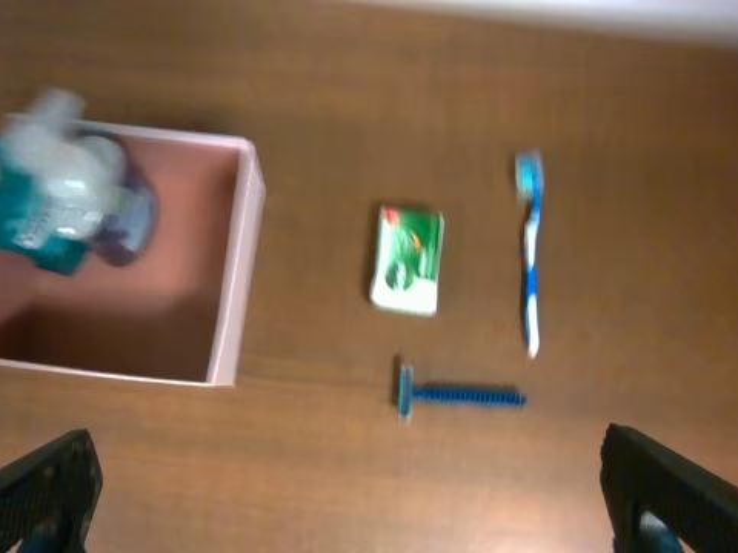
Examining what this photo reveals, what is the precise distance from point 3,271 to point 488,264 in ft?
1.361

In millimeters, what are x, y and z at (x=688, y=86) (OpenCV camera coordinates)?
(337, -201, 545)

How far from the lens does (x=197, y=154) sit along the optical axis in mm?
413

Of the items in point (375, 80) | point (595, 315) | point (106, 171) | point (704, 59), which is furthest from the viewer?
point (704, 59)

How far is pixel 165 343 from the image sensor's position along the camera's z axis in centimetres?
43.5

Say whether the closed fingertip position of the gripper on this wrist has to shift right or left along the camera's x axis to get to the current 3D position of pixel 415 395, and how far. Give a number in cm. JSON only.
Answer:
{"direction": "right", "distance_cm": 4.7}

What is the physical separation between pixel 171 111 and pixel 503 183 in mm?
338

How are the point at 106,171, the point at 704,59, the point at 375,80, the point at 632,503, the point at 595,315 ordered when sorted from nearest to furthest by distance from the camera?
the point at 632,503 < the point at 106,171 < the point at 595,315 < the point at 375,80 < the point at 704,59

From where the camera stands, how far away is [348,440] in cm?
43.5

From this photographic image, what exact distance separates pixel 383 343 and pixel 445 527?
0.538 feet

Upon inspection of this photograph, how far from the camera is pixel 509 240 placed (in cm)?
48.8

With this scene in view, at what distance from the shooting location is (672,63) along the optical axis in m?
0.549

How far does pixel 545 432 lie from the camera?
0.453 metres

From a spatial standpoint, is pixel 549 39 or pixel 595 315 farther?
pixel 549 39

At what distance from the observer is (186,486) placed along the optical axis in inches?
16.29

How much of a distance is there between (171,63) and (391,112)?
0.755 ft

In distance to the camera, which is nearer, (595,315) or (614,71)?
(595,315)

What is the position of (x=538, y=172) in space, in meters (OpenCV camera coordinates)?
(0.163, -0.100, 0.492)

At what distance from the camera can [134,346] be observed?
1.415 ft

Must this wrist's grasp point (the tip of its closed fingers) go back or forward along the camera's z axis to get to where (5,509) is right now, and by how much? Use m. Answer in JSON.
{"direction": "back", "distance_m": 0.027}

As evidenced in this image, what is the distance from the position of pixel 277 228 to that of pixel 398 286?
0.129m

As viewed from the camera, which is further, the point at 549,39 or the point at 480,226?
the point at 549,39

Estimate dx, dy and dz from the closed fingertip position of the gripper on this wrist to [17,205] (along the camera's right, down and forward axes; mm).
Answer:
(-236, -84, 232)

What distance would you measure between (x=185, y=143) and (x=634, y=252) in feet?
1.399

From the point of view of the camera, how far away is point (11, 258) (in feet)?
1.255

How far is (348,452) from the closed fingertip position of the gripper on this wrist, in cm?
35.8

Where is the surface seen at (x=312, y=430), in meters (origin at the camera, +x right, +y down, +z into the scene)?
(-0.049, 0.135, 0.433)
